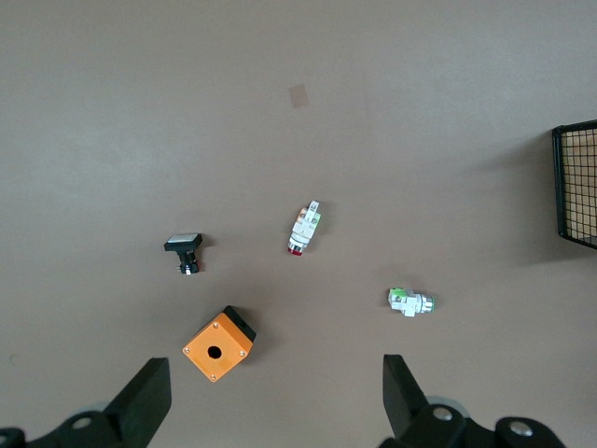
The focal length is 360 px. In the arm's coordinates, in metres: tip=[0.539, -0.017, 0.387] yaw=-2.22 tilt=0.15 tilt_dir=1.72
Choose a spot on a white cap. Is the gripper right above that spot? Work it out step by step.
White cap: at (186, 253)
Spot straight below the gripper: (322, 217)
Error right in the image ~ -0.211 m
Error up in the image ~ -0.052 m
Image right, in the arm's axes = (cos(yaw), sin(yaw)) = (cos(-2.22), sin(-2.22)) = (-0.605, -0.797)
Image up, in the arm's axes = (-sin(yaw), cos(yaw)) = (0.797, -0.605)
Move = error right * image right + error up * image up = -0.211 * (-0.605, -0.797) + (-0.052) * (0.797, -0.605) = (0.086, 0.200) m
Goal = tip + move = (0.539, -0.017) + (0.086, 0.200) = (0.625, 0.183) m
Distance to move = sqrt(0.086**2 + 0.200**2) = 0.218 m
Lined up (within 0.02 m)? 0.218 >= 0.02, so no
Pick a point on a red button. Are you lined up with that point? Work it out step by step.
Red button: at (302, 228)
Spot straight below the gripper: (322, 217)
Error right in the image ~ -0.027 m
Error up in the image ~ -0.009 m
Image right, in the arm's axes = (cos(yaw), sin(yaw)) = (cos(-2.22), sin(-2.22)) = (-0.605, -0.797)
Image up, in the arm's axes = (-sin(yaw), cos(yaw)) = (0.797, -0.605)
Move = error right * image right + error up * image up = -0.027 * (-0.605, -0.797) + (-0.009) * (0.797, -0.605) = (0.009, 0.027) m
Goal = tip + move = (0.539, -0.017) + (0.009, 0.027) = (0.548, 0.010) m
Distance to move = sqrt(0.009**2 + 0.027**2) = 0.028 m
Lined up (within 0.02 m)? 0.028 >= 0.02, so no
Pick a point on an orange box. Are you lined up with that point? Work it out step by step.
Orange box: at (217, 342)
Spot straight below the gripper: (322, 217)
Error right in the image ~ -0.155 m
Error up in the image ~ -0.179 m
Image right, in the arm's axes = (cos(yaw), sin(yaw)) = (cos(-2.22), sin(-2.22)) = (-0.605, -0.797)
Image up, in the arm's axes = (-sin(yaw), cos(yaw)) = (0.797, -0.605)
Move = error right * image right + error up * image up = -0.155 * (-0.605, -0.797) + (-0.179) * (0.797, -0.605) = (-0.049, 0.232) m
Goal = tip + move = (0.539, -0.017) + (-0.049, 0.232) = (0.490, 0.215) m
Distance to move = sqrt((-0.049)**2 + 0.232**2) = 0.237 m
Lined up (within 0.02 m)? 0.237 >= 0.02, so no
